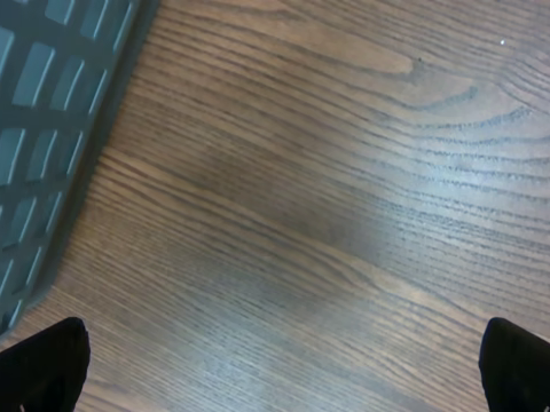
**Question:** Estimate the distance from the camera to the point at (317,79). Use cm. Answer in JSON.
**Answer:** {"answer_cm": 23}

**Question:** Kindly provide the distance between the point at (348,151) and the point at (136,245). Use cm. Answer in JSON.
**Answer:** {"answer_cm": 16}

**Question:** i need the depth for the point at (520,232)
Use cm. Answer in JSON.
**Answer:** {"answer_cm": 22}

